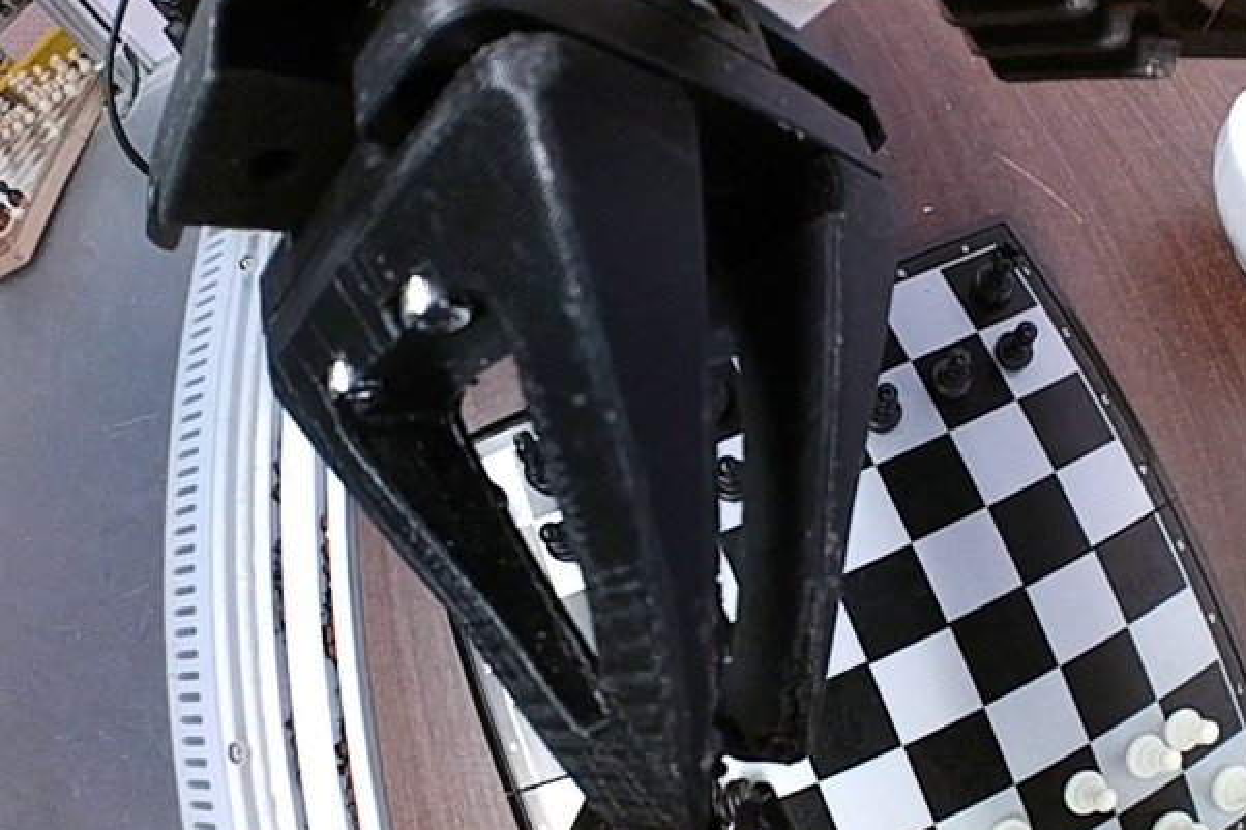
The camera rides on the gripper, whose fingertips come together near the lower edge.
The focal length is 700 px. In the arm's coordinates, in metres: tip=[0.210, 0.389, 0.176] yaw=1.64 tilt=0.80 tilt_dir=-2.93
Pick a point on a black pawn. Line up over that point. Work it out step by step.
Black pawn: at (1015, 348)
Spot straight below the gripper: (684, 811)
Error right in the picture ≈ 0.111 m
Error up in the picture ≈ 0.138 m
Picture right, in the arm's axes = (cos(yaw), sin(yaw)) = (cos(1.64), sin(1.64)) = (-0.069, 0.998)
Picture up, in the arm's axes = (-sin(yaw), cos(yaw)) = (-0.998, -0.069)
Move = error right × picture right + error up × picture up = 0.111 × (-0.069, 0.998) + 0.138 × (-0.998, -0.069) = (-0.145, 0.101) m
Target = tip + move = (0.210, 0.389) + (-0.145, 0.101) = (0.065, 0.490) m
Distance to move = √((-0.145)² + 0.101²) = 0.177 m
Lined up to begin with (within 0.02 m)? 0.177 ≥ 0.02, so no
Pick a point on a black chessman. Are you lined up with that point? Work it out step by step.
Black chessman: at (996, 280)
Spot straight below the gripper: (684, 811)
Error right in the picture ≈ 0.109 m
Error up in the picture ≈ 0.167 m
Picture right, in the arm's axes = (cos(yaw), sin(yaw)) = (cos(1.64), sin(1.64)) = (-0.069, 0.998)
Picture up, in the arm's axes = (-sin(yaw), cos(yaw)) = (-0.998, -0.069)
Move = error right × picture right + error up × picture up = 0.109 × (-0.069, 0.998) + 0.167 × (-0.998, -0.069) = (-0.174, 0.097) m
Target = tip + move = (0.210, 0.389) + (-0.174, 0.097) = (0.036, 0.486) m
Distance to move = √((-0.174)² + 0.097²) = 0.199 m
Lined up (within 0.02 m)? 0.199 ≥ 0.02, so no
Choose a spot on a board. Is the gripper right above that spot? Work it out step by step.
Board: at (1031, 617)
Spot straight below the gripper: (684, 811)
Error right in the picture ≈ 0.104 m
Error up in the picture ≈ 0.038 m
Picture right, in the arm's axes = (cos(yaw), sin(yaw)) = (cos(1.64), sin(1.64)) = (-0.069, 0.998)
Picture up, in the arm's axes = (-sin(yaw), cos(yaw)) = (-0.998, -0.069)
Move = error right × picture right + error up × picture up = 0.104 × (-0.069, 0.998) + 0.038 × (-0.998, -0.069) = (-0.045, 0.101) m
Target = tip + move = (0.210, 0.389) + (-0.045, 0.101) = (0.165, 0.490) m
Distance to move = √((-0.045)² + 0.101²) = 0.111 m
Lined up (within 0.02 m)? 0.111 ≥ 0.02, so no
